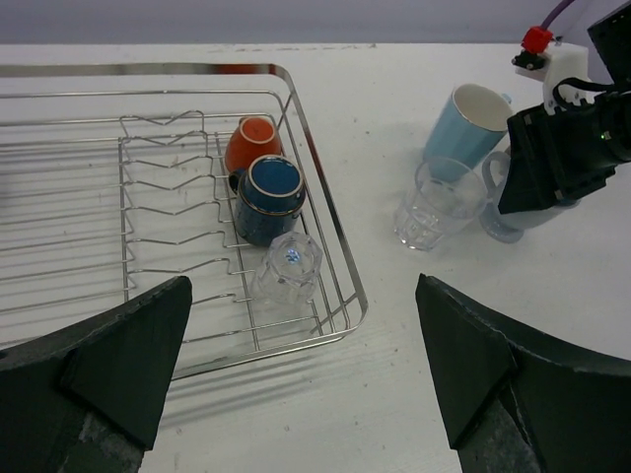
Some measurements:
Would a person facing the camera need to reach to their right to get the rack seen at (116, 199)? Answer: yes
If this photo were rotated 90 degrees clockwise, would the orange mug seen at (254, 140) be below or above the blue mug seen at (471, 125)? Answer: above
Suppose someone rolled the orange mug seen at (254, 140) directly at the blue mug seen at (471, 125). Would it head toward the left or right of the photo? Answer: right
